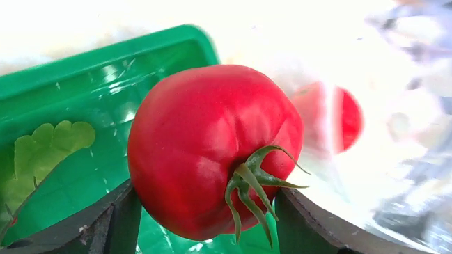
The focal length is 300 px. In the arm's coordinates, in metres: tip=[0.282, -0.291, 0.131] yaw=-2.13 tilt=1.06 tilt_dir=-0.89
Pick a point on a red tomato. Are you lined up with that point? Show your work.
Red tomato: pixel (206, 143)
Where the gripper would land, going straight down: (206, 189)
Error right in the image ≈ -0.022 m
Error up in the image ≈ 0.017 m
Image right, in the arm's axes = (cos(yaw), sin(yaw)) = (cos(-2.13), sin(-2.13)) = (-0.531, -0.848)
Image up, in the arm's axes = (-sin(yaw), cos(yaw)) = (0.848, -0.531)
Move = error right · image right + error up · image up = -0.022 · (-0.531, -0.848) + 0.017 · (0.848, -0.531) = (0.026, 0.010) m
Goal = tip + move = (0.282, -0.291) + (0.026, 0.010) = (0.308, -0.281) m
Distance to move = √(0.026² + 0.010²) = 0.028 m
Lined up (within 0.02 m)? 0.028 ≥ 0.02, so no
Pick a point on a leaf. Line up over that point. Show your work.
Leaf: pixel (39, 151)
Where the gripper would land, going straight down: (206, 189)
Error right in the image ≈ -0.072 m
Error up in the image ≈ 0.023 m
Image right, in the arm's axes = (cos(yaw), sin(yaw)) = (cos(-2.13), sin(-2.13)) = (-0.531, -0.848)
Image up, in the arm's axes = (-sin(yaw), cos(yaw)) = (0.848, -0.531)
Move = error right · image right + error up · image up = -0.072 · (-0.531, -0.848) + 0.023 · (0.848, -0.531) = (0.058, 0.049) m
Goal = tip + move = (0.282, -0.291) + (0.058, 0.049) = (0.340, -0.242) m
Distance to move = √(0.058² + 0.049²) = 0.076 m
Already lined up (within 0.02 m)? 0.076 ≥ 0.02, so no
